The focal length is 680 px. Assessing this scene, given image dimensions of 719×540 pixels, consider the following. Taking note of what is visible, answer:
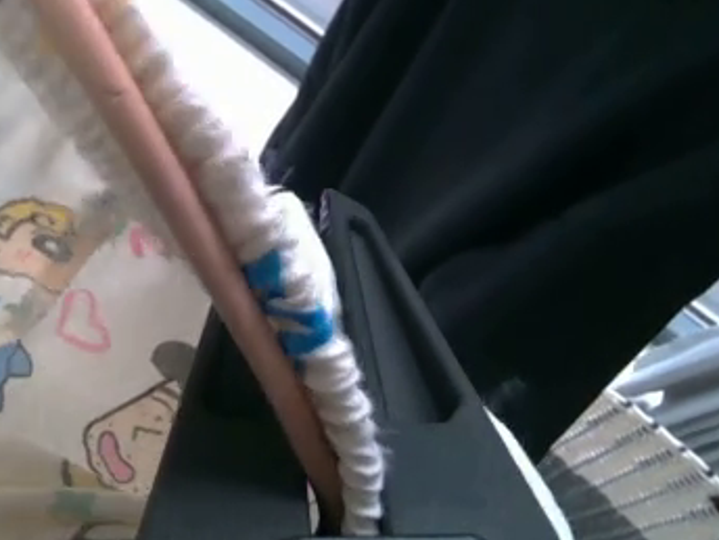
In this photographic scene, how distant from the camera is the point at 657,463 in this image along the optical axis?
0.842m

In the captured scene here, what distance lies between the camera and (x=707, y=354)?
128.9 centimetres

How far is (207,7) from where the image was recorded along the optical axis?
1.380 metres

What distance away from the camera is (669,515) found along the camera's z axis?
0.862 m

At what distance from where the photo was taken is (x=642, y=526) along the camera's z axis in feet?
2.916

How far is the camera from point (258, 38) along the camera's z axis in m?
1.387

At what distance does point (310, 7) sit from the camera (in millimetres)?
1353

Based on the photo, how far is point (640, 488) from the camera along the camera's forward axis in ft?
2.860
